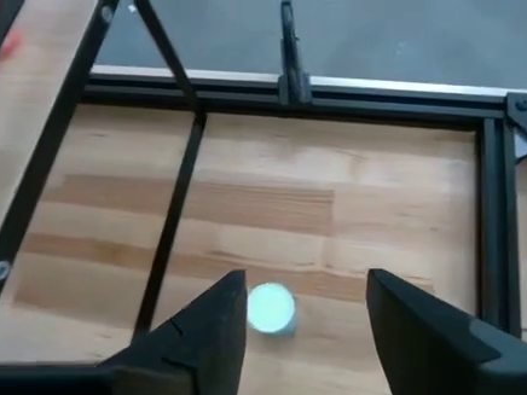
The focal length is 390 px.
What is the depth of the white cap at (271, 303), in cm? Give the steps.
True size ~ 2.7 cm
Opposite edges: (271, 283), (271, 333)
Size in pixels = 333 - 283 = 50 px
Depth = focal length * true size / size in pixels = 390 * 2.7 / 50 = 21.1 cm
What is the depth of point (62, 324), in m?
0.29
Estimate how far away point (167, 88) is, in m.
0.33
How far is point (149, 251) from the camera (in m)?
0.30
